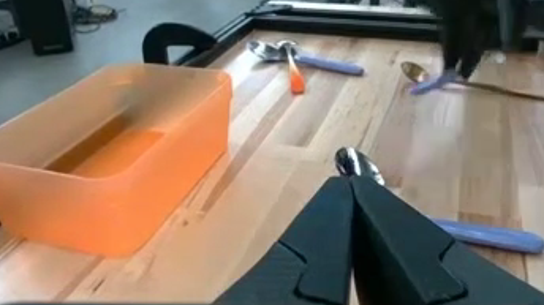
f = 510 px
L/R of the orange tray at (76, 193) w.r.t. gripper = Left
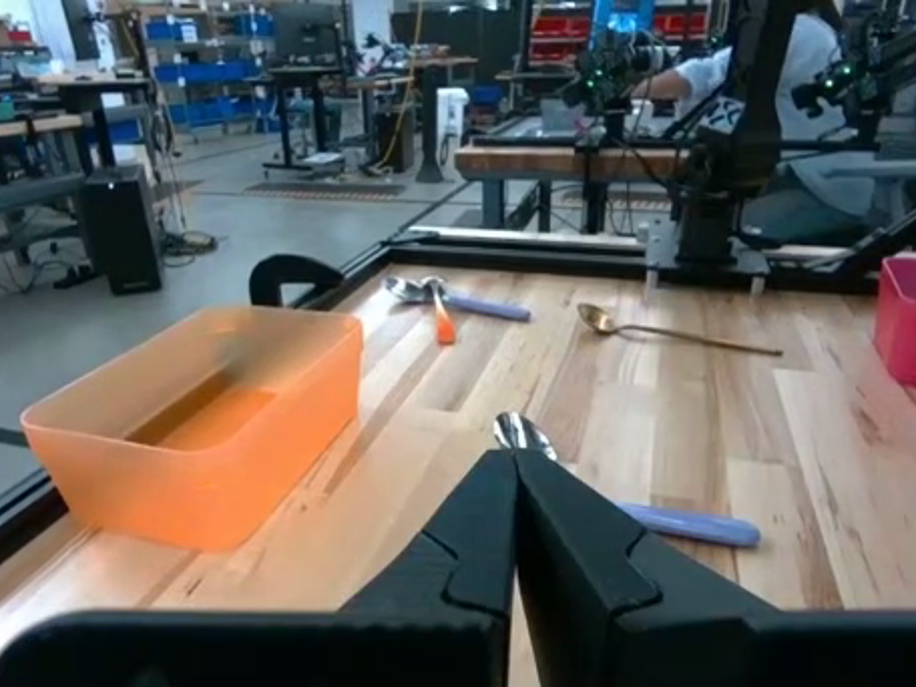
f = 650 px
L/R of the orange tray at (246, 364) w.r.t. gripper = Left
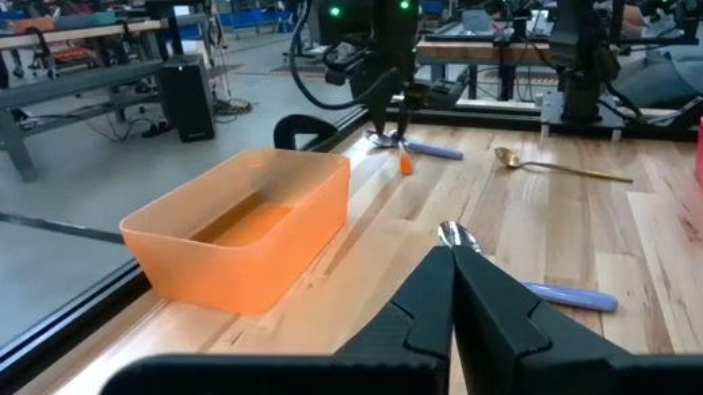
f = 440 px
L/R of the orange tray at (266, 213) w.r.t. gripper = Left
